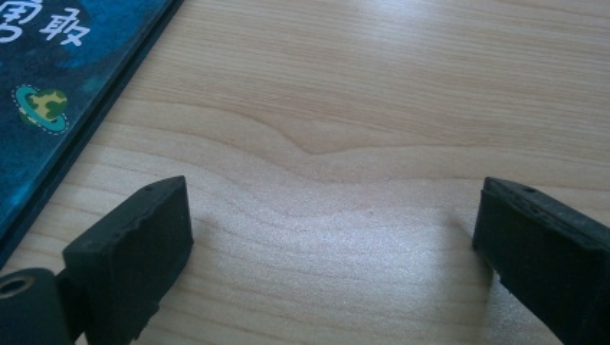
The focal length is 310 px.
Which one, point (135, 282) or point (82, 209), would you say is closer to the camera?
point (135, 282)

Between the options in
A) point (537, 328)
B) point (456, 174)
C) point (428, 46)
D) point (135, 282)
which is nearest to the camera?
point (135, 282)

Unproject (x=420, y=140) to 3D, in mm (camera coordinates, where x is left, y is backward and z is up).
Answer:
(-44, -116, 12)

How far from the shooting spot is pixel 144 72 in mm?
132

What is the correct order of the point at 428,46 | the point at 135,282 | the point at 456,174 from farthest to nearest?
1. the point at 428,46
2. the point at 456,174
3. the point at 135,282

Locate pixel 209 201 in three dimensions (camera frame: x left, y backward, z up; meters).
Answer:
(0.032, -0.105, -0.010)

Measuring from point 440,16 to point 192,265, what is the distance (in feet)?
0.502

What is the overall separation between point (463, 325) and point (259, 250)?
63mm

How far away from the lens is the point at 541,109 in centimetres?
12.3

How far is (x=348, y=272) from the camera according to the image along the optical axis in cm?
9.4

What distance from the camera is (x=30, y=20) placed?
0.133 meters

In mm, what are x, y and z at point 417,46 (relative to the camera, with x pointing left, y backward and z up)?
(-51, -139, 57)

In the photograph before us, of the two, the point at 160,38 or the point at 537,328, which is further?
the point at 160,38

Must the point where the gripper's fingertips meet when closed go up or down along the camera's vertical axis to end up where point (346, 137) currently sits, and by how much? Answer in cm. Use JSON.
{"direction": "up", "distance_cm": 2.2}

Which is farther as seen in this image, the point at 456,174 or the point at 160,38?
the point at 160,38

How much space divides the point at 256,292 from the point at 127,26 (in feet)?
0.400

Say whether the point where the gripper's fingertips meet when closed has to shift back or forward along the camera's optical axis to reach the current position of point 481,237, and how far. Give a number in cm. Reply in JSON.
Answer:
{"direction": "back", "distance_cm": 2.5}

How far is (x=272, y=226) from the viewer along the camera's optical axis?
0.332ft

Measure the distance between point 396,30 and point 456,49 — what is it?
2.8 cm

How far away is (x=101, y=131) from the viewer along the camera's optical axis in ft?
0.389

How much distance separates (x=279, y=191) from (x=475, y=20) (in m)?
0.126

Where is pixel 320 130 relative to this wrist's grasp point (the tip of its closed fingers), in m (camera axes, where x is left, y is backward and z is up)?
(0.003, -0.006, 0.025)

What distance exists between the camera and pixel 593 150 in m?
0.114

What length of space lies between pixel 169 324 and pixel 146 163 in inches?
2.20

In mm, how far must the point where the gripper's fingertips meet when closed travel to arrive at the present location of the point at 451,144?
50

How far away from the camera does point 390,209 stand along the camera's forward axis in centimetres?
10.4

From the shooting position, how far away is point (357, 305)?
90mm
